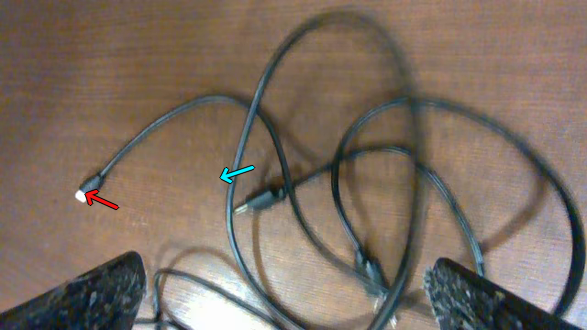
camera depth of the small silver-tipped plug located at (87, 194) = 21.6 centimeters
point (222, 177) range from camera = 17.7 centimeters
